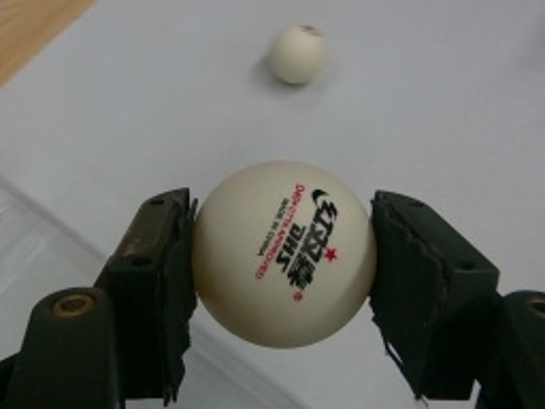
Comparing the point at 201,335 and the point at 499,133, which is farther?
the point at 499,133

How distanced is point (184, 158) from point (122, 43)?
0.389 ft

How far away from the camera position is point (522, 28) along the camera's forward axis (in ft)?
1.204

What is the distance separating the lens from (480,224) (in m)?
0.301

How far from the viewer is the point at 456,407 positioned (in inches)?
10.07

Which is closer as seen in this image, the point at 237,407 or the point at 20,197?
the point at 237,407

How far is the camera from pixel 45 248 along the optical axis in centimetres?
28.7

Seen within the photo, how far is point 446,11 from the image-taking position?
1.226ft

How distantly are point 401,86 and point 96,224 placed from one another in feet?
0.771

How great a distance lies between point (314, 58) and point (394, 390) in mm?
214

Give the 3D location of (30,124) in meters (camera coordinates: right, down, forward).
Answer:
(-0.177, -0.058, 0.326)

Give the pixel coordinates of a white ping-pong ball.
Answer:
(284, 254)

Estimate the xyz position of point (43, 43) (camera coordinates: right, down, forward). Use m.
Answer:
(-0.194, -0.136, 0.379)

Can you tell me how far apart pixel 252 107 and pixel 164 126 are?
0.210 ft

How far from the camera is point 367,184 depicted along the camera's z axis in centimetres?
31.1

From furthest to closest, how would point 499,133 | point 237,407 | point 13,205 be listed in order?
point 499,133 → point 13,205 → point 237,407

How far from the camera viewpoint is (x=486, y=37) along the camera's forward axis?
14.29 inches

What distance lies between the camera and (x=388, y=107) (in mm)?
336
